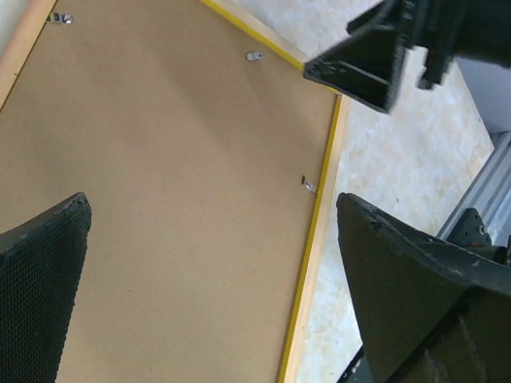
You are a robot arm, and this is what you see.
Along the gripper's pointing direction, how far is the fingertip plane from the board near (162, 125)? 17.3 centimeters
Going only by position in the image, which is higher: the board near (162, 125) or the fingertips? the board near (162, 125)
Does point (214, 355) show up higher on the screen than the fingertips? no
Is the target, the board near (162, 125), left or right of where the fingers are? left
